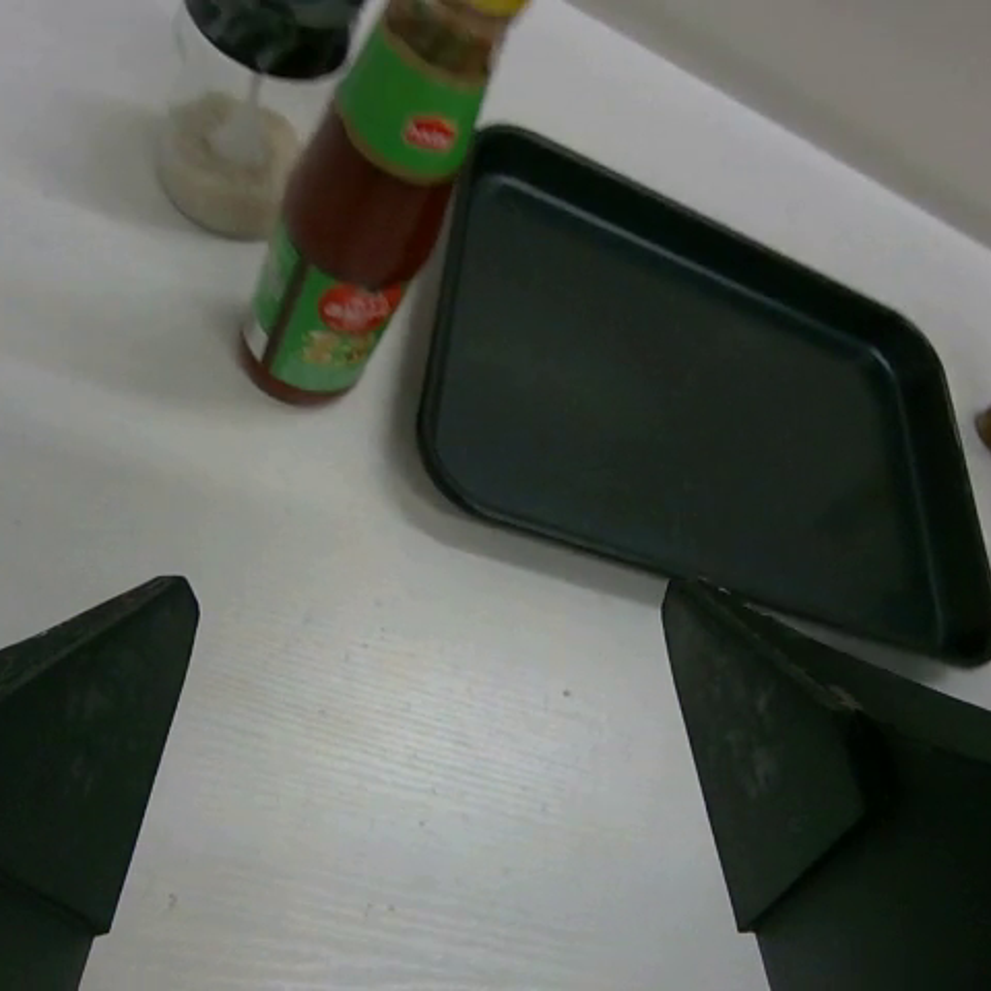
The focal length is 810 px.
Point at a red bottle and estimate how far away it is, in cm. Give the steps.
Pixel: (372, 180)
Edges: (299, 161), (442, 214)
Apparent span = √((442 − 299)² + (214 − 161)²) = 153 px
Real span ≈ 4.7 cm
Distance = focal length × real span ÷ apparent span = 810 × 4.7 ÷ 153 = 24.9 cm
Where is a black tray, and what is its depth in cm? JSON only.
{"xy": [661, 397], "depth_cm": 42.6}
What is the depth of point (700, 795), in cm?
33.7
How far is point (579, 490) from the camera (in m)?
0.377
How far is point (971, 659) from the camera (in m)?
0.413
